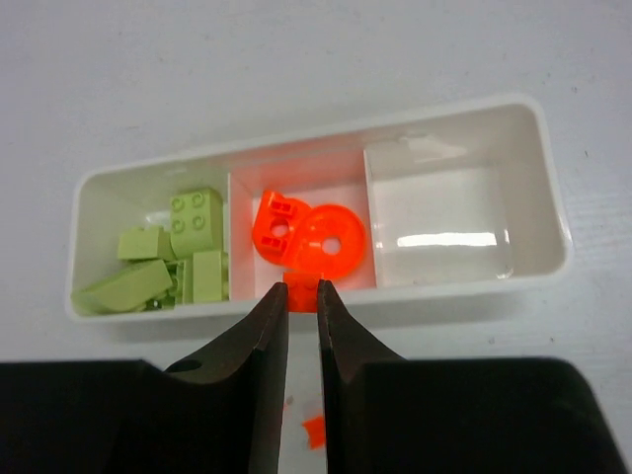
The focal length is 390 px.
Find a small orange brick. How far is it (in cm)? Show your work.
Pixel: (302, 292)
Endpoints: (301, 274), (301, 312)
Size in pixels = 312 - 274 = 38 px
True size ≈ 1.5 cm
Distance from the camera = focal length × true size / size in pixels = 390 × 1.5 / 38 = 15.4 cm
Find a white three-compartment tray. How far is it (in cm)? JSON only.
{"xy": [553, 247], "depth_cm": 18.2}
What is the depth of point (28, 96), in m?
0.37
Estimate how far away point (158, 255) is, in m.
0.26
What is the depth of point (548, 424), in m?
0.03
